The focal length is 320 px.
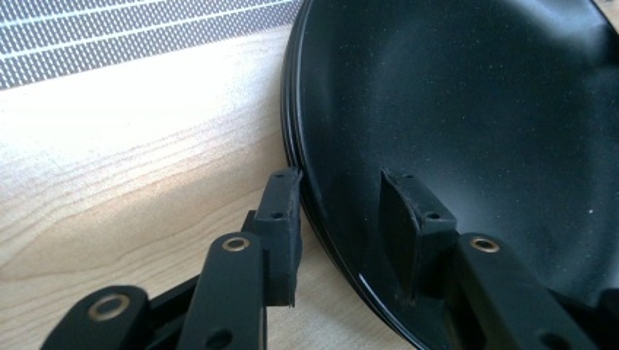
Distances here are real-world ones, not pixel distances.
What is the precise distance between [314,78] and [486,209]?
119mm

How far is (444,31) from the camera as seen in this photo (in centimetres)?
17.2

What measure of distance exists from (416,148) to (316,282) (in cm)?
8.2

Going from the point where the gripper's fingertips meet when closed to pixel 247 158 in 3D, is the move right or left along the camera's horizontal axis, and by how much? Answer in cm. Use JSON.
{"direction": "left", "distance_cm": 3.8}

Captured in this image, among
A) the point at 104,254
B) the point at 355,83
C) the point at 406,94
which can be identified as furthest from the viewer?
the point at 406,94

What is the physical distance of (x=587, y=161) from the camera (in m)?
0.186

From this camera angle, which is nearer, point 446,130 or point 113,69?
point 113,69

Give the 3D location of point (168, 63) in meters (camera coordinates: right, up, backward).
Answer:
(-0.062, 0.050, -0.139)

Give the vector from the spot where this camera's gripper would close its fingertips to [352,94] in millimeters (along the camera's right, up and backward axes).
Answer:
(8, 43, -22)

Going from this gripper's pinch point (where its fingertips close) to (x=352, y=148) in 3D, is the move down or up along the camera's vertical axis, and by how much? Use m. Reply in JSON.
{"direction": "up", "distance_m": 0.019}

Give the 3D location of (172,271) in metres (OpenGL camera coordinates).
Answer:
(-0.054, -0.037, -0.123)

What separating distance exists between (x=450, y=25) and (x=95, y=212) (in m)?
0.193

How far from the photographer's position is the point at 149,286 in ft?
0.393

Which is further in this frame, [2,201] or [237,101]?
[237,101]

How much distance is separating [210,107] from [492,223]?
15.4 centimetres

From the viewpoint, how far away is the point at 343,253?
10.1cm

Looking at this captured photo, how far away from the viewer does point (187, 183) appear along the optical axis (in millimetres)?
132

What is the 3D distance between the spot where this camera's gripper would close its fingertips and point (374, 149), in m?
0.038

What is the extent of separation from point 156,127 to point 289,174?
0.071m

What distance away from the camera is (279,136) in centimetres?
15.0

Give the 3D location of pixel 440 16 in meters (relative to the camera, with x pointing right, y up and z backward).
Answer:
(0.070, 0.086, -0.170)

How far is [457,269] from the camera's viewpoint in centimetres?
6.9

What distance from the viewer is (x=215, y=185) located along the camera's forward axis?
5.33 inches

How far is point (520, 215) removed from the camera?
0.173m

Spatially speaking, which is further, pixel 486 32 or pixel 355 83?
pixel 486 32

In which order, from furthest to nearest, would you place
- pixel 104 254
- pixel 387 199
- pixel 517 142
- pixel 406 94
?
1. pixel 517 142
2. pixel 406 94
3. pixel 104 254
4. pixel 387 199

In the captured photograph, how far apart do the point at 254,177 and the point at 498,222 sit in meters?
0.130
